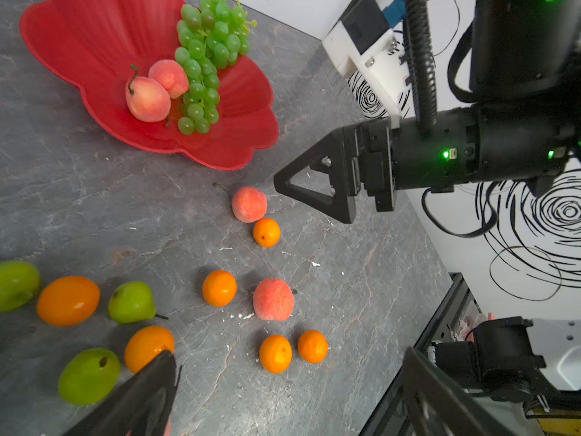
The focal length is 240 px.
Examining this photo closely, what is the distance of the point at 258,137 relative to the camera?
327mm

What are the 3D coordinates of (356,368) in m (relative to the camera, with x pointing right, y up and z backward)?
(0.087, -0.187, -0.321)

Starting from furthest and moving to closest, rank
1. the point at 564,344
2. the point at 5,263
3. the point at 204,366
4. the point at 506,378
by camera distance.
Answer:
the point at 506,378, the point at 564,344, the point at 204,366, the point at 5,263

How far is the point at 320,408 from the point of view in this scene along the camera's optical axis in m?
0.270

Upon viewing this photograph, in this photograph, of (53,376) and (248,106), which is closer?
(53,376)

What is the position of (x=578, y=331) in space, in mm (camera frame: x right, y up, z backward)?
(338, -124, -285)

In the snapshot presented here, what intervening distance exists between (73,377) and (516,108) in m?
0.329

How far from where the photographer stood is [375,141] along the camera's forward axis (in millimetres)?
178

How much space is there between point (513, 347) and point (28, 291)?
0.507m

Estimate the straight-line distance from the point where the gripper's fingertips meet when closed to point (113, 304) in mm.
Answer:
160

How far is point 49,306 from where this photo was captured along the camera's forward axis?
159 millimetres

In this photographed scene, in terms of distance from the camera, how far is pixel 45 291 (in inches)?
6.40

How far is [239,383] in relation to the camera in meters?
0.232

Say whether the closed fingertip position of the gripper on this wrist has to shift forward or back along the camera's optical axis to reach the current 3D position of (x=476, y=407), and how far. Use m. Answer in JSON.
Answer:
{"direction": "back", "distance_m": 0.030}

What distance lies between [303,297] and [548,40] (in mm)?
287

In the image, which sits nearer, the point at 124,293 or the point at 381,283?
the point at 124,293

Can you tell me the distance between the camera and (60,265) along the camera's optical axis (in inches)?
7.46

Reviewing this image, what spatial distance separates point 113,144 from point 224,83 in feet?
0.601

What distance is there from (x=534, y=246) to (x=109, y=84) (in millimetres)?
803

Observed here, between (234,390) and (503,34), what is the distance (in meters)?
0.313

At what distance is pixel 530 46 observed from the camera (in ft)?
0.435

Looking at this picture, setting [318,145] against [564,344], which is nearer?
[318,145]

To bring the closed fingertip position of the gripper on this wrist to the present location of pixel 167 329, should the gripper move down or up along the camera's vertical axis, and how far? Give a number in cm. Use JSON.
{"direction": "down", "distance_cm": 4.1}

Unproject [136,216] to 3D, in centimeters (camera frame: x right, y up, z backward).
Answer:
(-14.8, 0.1, -23.5)

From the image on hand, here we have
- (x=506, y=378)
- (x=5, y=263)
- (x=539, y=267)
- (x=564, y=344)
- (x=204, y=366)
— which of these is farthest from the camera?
(x=539, y=267)

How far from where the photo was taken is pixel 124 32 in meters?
0.291

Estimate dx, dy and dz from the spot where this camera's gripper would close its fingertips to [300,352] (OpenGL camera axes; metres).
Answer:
(0.011, -0.087, -0.173)
